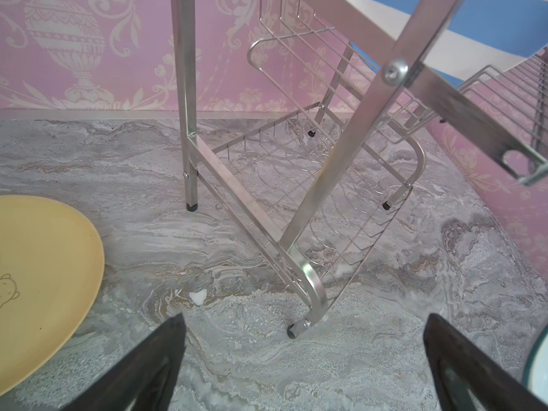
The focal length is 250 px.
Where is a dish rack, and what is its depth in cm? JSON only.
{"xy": [313, 159], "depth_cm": 54.1}
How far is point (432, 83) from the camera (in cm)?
10.6
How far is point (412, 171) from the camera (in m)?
0.643
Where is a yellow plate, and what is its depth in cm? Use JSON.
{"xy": [30, 256], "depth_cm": 28.1}
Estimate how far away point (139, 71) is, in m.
0.423
